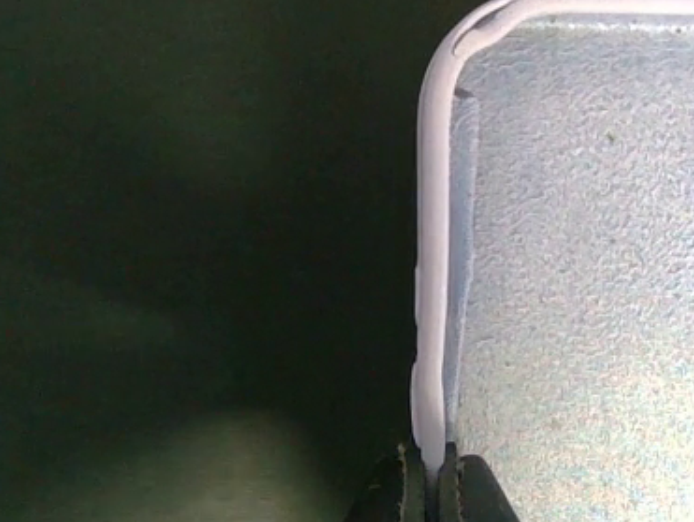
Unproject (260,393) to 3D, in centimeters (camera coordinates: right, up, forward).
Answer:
(-1.4, -2.1, 12.1)

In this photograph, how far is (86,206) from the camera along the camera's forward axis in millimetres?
109

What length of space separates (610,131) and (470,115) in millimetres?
21

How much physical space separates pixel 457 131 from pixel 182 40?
4.3cm

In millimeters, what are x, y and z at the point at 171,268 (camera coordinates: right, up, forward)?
(-26, -1, 114)

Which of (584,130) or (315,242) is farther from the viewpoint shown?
(315,242)

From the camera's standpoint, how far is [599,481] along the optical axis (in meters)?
0.104

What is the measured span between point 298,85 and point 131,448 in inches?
2.40

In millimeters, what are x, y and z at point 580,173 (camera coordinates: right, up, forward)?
(33, 12, 101)

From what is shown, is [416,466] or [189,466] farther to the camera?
[189,466]

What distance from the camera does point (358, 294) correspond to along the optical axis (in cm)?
12.4

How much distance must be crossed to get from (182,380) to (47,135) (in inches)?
1.60

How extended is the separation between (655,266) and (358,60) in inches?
2.22

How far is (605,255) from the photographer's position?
0.102 metres

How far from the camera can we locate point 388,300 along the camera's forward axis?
0.414 ft

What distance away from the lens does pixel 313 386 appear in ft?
0.406

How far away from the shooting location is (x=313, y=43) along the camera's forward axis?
11.6 centimetres

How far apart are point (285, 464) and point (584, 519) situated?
4.9 cm

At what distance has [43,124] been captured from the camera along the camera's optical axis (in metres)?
0.106

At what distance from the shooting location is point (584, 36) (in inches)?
3.85
